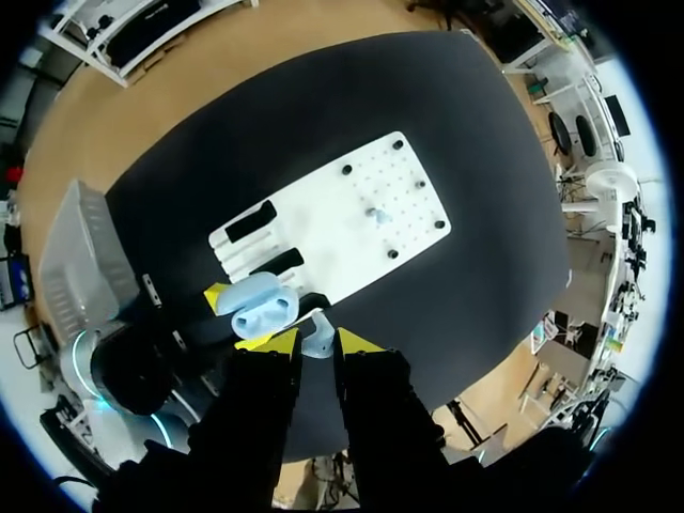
pixel [420, 91] z-depth: 273 mm
distance camera to pixel [188, 420]: 296 mm
pixel [403, 84] camera range: 271 mm
pixel [195, 105] z-depth: 928 mm
camera depth of pixel [450, 420]: 827 mm
camera depth of pixel [470, 151]: 287 mm
